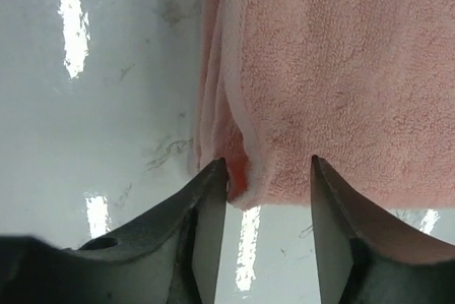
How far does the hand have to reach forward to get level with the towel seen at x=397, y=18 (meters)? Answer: ~0.04 meters.
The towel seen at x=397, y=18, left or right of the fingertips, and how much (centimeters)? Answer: Right 5 centimeters.
